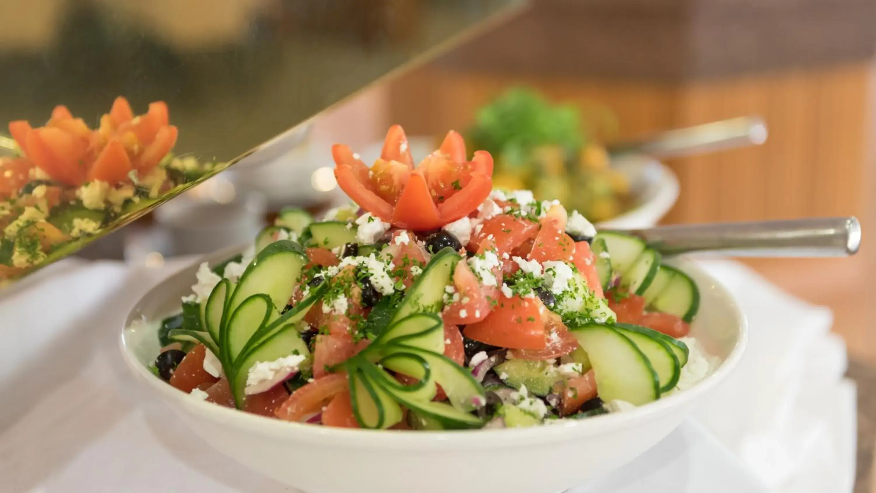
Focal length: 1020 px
From the camera, how far is the metal serving spoon at (758, 237)? Answer: around 48.1 cm
